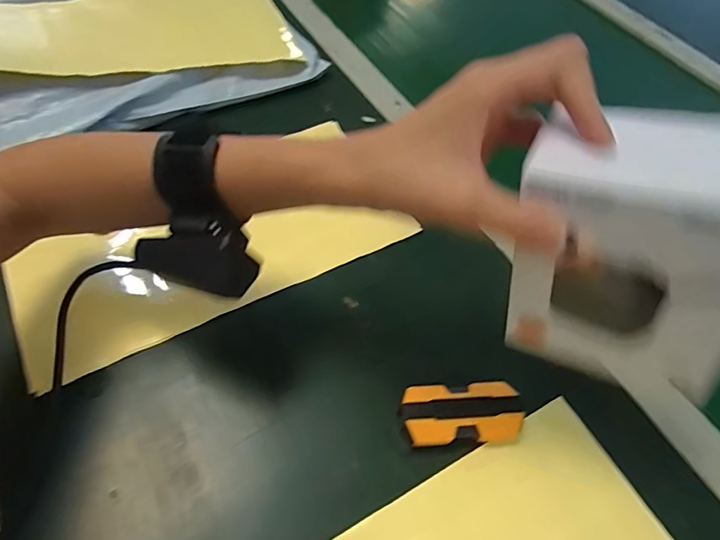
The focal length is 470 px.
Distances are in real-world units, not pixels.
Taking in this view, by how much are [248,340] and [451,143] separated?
0.23m

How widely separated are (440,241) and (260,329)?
0.568 feet

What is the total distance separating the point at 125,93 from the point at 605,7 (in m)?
0.76

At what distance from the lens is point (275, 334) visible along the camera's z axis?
1.194ft

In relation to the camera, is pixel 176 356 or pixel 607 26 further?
pixel 607 26

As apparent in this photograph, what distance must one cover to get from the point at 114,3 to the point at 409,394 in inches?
22.41

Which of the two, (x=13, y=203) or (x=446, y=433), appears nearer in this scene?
(x=13, y=203)

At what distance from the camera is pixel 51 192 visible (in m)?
0.27

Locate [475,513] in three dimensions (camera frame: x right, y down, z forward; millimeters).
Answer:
(72, 152, 295)

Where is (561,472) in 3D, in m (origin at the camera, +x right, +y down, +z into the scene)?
(0.132, 0.133, 0.311)

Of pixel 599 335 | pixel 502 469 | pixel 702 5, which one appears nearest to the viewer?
pixel 599 335

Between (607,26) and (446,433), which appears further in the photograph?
(607,26)

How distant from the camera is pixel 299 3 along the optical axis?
0.66m

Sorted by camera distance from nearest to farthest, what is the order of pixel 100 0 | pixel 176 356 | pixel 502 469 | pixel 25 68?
pixel 502 469 → pixel 176 356 → pixel 25 68 → pixel 100 0

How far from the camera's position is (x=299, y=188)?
244 millimetres

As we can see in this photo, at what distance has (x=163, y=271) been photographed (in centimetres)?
27.8

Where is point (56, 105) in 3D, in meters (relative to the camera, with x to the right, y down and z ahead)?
(-0.287, -0.156, 0.447)

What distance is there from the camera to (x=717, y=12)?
91.1 centimetres

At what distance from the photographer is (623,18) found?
0.77m

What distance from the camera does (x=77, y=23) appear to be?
0.56 meters

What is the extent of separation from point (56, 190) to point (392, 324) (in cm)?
23.9

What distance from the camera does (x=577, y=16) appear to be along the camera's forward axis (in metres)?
0.82

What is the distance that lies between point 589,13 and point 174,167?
0.84 m
